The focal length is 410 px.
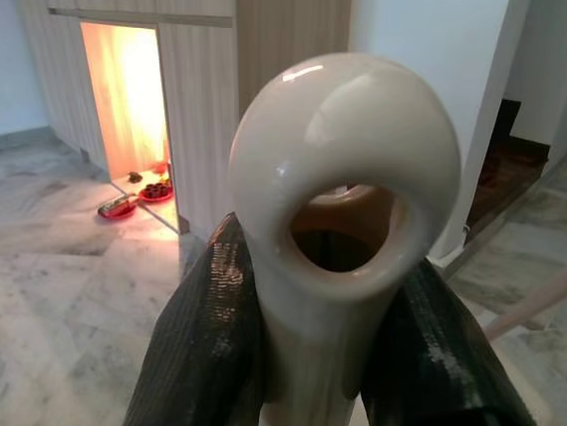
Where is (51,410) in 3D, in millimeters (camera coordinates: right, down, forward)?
(-520, 441, 909)

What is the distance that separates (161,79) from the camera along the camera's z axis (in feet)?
4.138

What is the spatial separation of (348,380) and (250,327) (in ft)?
0.074

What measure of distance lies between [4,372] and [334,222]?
1213mm

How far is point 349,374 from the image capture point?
7.1 cm

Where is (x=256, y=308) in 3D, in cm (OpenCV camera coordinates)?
(-0.4, 1.5, 6.5)

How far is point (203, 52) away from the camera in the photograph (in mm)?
1059

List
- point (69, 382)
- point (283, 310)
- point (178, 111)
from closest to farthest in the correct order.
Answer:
point (283, 310) → point (69, 382) → point (178, 111)

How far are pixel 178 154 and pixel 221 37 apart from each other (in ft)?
1.549

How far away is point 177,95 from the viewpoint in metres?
1.224

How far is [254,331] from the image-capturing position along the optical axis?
0.064 meters

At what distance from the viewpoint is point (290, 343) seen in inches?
2.60

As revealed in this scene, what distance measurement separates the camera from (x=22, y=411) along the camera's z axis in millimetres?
908

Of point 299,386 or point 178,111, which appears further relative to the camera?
point 178,111

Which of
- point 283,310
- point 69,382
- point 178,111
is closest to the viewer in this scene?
point 283,310

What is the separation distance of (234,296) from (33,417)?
3.560 ft

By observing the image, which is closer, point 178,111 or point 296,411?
point 296,411

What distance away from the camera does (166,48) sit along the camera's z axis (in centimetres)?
118.3

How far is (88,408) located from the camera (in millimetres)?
916

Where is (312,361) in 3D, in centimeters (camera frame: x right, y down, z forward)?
(0.5, 2.4, 6.7)

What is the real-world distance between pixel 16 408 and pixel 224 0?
41.15 inches

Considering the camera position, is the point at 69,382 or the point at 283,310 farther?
the point at 69,382

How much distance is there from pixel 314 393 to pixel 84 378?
1.091 m
